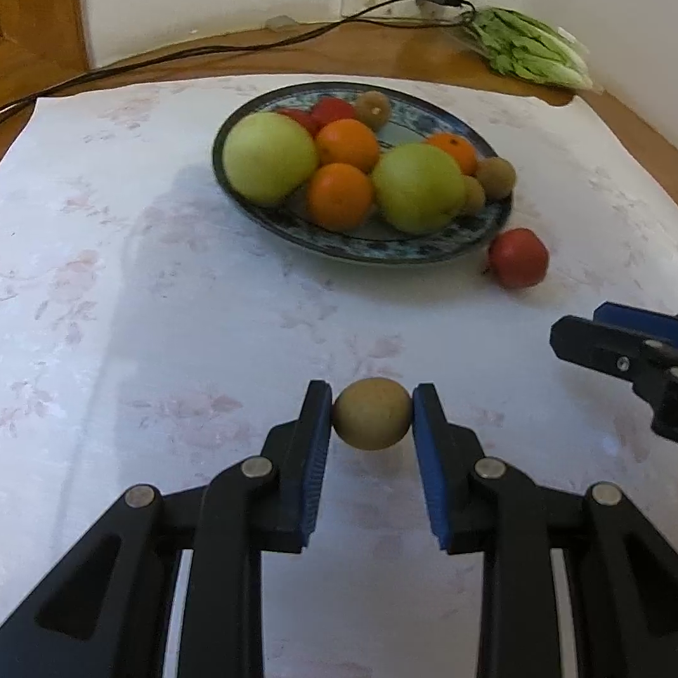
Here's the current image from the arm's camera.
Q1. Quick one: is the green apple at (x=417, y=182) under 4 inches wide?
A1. Yes.

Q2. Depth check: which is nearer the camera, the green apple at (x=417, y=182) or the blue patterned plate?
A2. The green apple.

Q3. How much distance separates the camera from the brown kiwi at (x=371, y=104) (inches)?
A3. About 9.2 inches from the camera.

